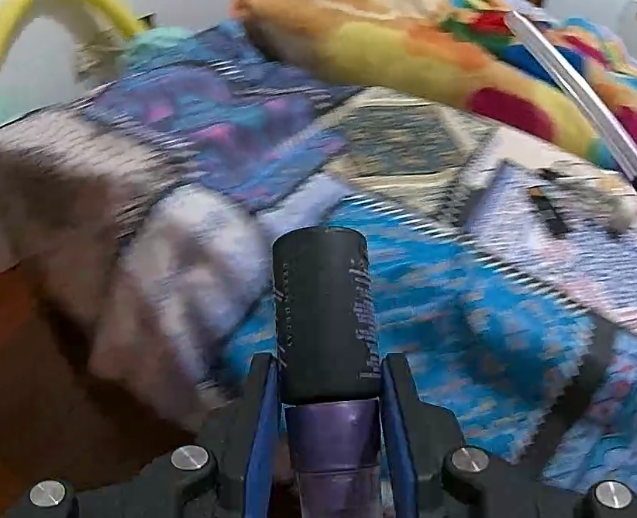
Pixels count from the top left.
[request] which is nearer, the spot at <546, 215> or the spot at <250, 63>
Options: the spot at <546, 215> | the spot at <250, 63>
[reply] the spot at <546, 215>
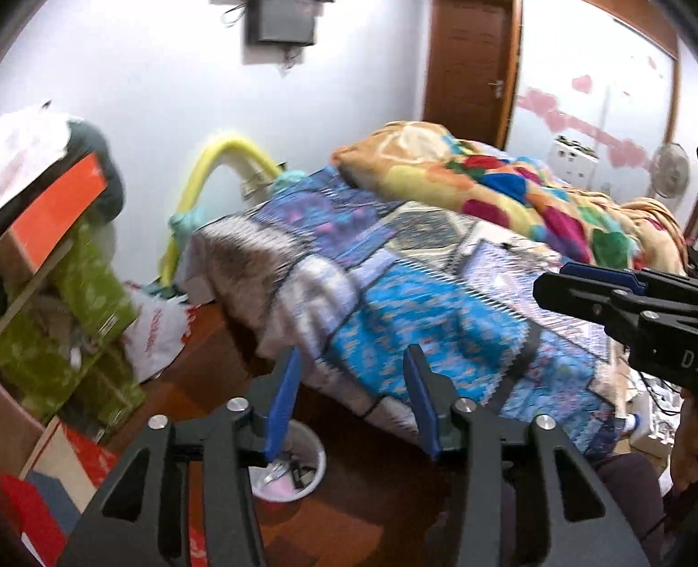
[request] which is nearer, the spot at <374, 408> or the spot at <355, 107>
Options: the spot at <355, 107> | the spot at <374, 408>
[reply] the spot at <374, 408>
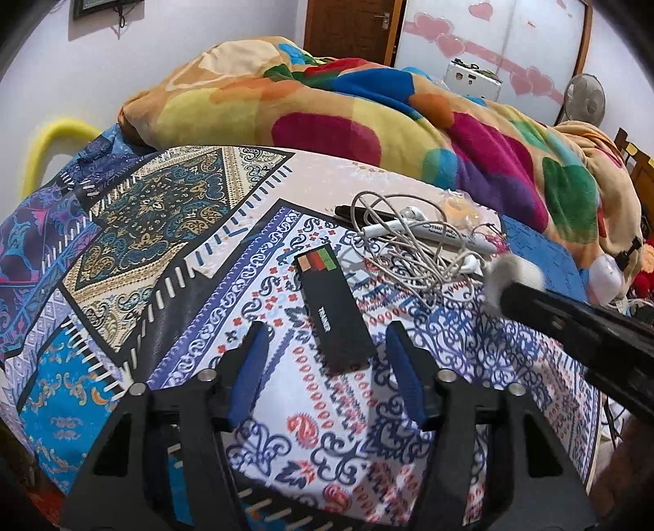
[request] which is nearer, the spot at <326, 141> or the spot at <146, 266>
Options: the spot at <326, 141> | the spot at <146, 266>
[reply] the spot at <146, 266>
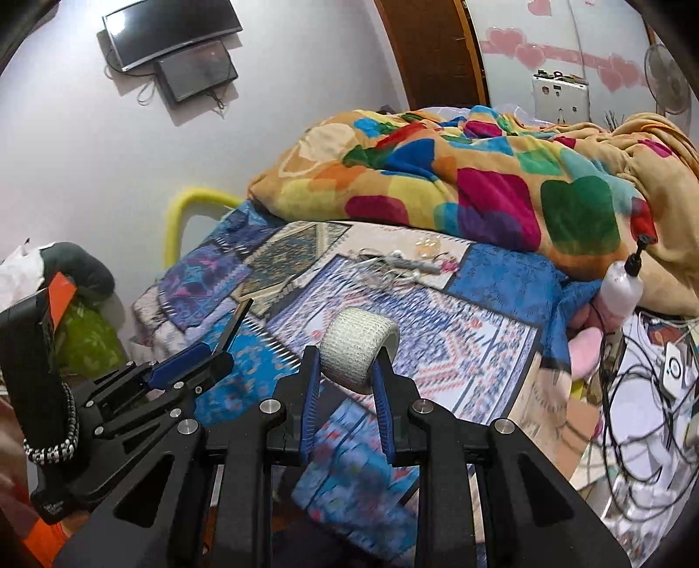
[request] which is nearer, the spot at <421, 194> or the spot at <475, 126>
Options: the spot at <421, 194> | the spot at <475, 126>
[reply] the spot at <421, 194>
